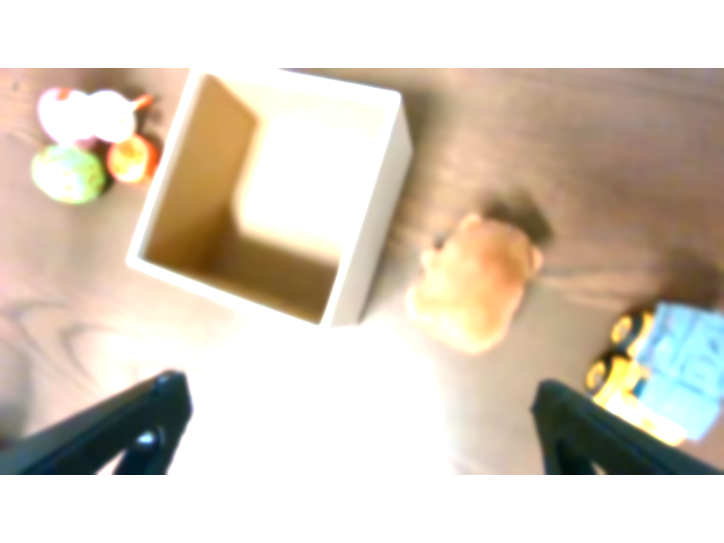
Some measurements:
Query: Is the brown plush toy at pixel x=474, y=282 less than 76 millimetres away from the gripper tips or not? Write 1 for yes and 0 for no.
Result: 0
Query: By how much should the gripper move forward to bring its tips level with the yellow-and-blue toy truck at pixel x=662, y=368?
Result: 124 millimetres.
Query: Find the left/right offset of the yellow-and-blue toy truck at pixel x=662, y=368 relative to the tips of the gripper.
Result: Right: 202 millimetres.
